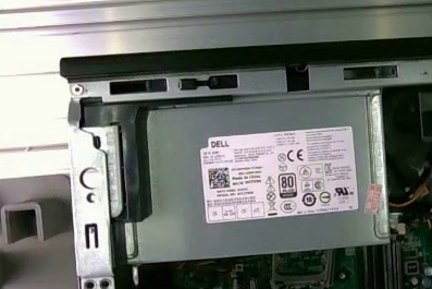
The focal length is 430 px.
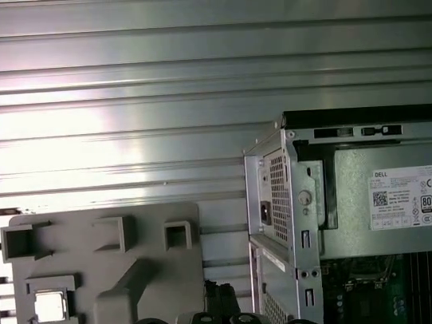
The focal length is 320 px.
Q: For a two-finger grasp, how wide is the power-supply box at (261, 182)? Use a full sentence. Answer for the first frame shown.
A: A gripper closing on the power-supply box at (261, 182) needs an opening of about 7.5 cm.
